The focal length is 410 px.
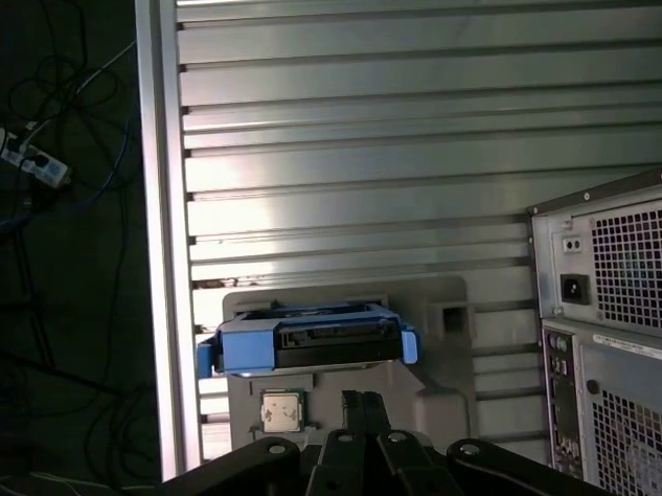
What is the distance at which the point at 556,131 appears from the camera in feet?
1.267

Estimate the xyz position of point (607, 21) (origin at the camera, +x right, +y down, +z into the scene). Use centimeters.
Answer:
(26.3, -21.5, 39.2)

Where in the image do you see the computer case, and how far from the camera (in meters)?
[613, 342], 0.275 meters

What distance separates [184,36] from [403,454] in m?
0.402

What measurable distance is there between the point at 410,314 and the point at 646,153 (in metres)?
0.273

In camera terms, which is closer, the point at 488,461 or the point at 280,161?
the point at 488,461

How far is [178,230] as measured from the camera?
0.372 meters

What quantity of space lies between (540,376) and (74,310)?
1.224m

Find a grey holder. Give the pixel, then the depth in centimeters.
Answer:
(448, 357), 36.8 centimeters

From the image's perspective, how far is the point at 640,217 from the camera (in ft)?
0.869

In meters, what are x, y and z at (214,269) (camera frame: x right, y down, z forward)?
(-0.105, 0.019, 0.372)

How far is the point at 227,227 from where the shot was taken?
37.4 cm

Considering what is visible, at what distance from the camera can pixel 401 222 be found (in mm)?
378

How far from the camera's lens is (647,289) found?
0.857 ft

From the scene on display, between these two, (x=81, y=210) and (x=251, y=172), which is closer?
(x=251, y=172)

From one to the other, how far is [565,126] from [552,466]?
0.311m

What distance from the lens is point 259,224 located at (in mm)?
375

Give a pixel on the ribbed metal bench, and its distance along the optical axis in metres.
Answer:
(362, 153), 0.380 metres

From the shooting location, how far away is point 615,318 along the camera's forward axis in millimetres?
294

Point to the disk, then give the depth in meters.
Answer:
[311, 344], 0.217 meters

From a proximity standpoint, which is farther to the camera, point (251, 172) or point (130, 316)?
point (130, 316)
